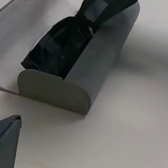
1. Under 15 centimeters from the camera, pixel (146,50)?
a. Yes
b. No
b
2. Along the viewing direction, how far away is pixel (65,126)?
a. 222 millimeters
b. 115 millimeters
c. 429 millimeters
a
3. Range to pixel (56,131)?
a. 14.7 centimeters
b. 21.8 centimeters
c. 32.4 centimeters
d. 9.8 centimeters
b
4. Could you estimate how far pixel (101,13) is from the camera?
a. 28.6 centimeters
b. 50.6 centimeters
a
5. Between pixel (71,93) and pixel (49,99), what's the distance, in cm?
2.1 centimeters
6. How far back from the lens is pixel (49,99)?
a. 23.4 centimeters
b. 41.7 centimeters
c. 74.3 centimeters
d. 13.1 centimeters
a
